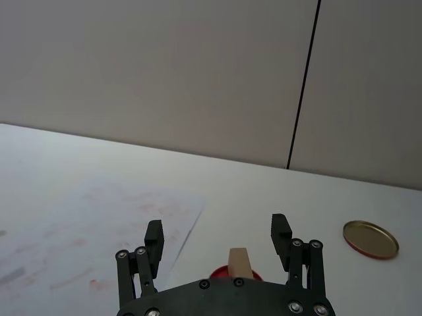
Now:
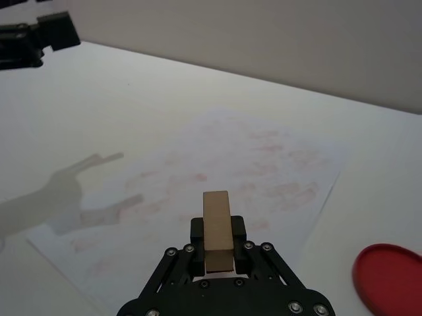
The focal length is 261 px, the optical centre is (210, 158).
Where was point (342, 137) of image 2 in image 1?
[200, 191]
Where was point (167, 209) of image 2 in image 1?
[47, 278]
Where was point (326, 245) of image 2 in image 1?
[182, 277]
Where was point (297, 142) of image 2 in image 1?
[166, 199]
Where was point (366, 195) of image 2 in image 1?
[214, 232]
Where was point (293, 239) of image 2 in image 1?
[158, 278]
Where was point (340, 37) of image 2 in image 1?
[192, 116]
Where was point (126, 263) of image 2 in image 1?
out of view
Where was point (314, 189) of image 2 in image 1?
[176, 235]
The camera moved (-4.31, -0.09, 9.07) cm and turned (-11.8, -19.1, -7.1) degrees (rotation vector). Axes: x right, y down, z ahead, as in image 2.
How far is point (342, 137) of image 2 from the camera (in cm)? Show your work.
Same point in image 1: (200, 191)
Lens distortion: small
Corrected for the turn = (200, 191) rotated by (11.8, 19.1, 7.1) degrees = (288, 141)
Parallax in x = 288 − 342 = -54 px
Pixels from centre = 288 − 210 = 78 px
Depth = (focal length × move right − pixels from centre × move ahead) / parallax = (261 × (-4.31) − 78 × 9.07) / (-54) = (-1124.91 − 707.46) / (-54) = -1832.37 / (-54) = 33.9 cm
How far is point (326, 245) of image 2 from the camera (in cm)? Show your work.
Same point in image 1: (182, 277)
Lens distortion: small
Corrected for the turn = (182, 277) rotated by (11.8, 19.1, 7.1) degrees = (258, 219)
Parallax in x = 258 − 326 = -68 px
Pixels from centre = 258 − 210 = 48 px
Depth = (focal length × move right − pixels from centre × move ahead) / parallax = (261 × (-4.31) − 48 × 9.07) / (-68) = (-1124.91 − 435.36) / (-68) = -1560.27 / (-68) = 22.9 cm
